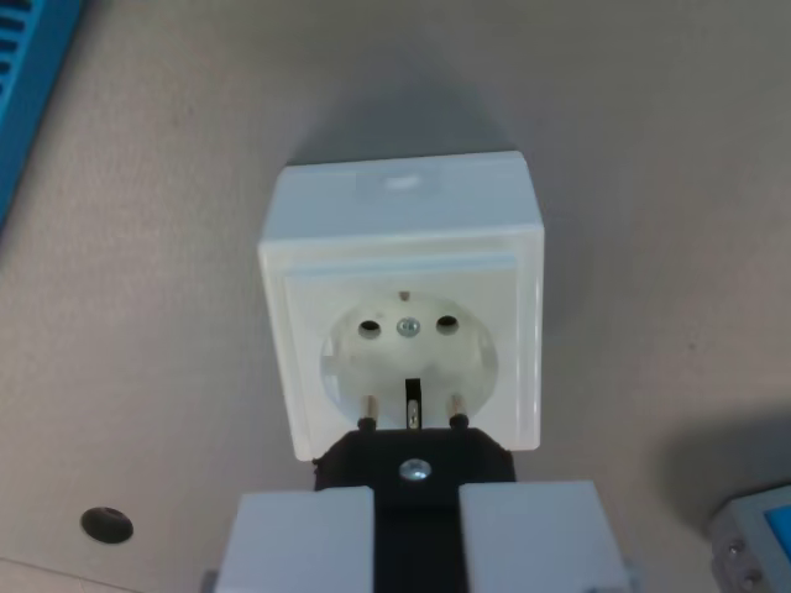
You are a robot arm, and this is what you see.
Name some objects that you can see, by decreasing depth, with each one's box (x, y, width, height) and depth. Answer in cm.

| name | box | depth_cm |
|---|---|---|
| white power socket | [258, 152, 286, 309] | 15.7 |
| blue plastic basket | [0, 0, 80, 225] | 15.3 |

